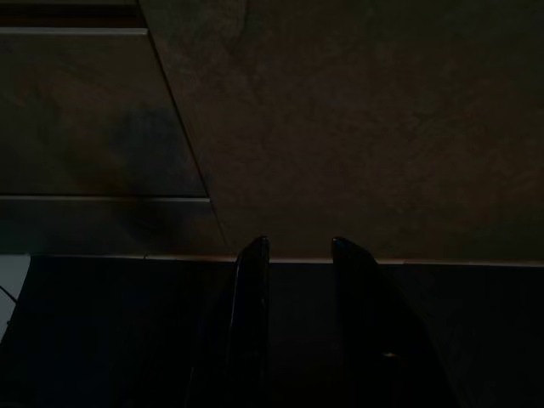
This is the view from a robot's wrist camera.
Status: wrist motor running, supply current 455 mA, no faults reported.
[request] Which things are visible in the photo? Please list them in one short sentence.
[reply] The photo shows two dark gripper fingers, mottled brownish-grey panels with thin pale edges, a dark area below them and a small pale patch at the left edge.
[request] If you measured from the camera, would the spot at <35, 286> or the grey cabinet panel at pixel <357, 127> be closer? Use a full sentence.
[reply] Measured from the camera, the closer of the spot at <35, 286> and the grey cabinet panel at pixel <357, 127> is the grey cabinet panel at pixel <357, 127>.
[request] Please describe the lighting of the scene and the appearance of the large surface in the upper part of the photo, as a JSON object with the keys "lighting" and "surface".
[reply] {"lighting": "dim", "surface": "mottled brownish-grey panels"}
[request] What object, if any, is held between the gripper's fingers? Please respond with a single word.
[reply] Nothing
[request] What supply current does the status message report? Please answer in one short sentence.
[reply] The reported supply current is 455 mA.
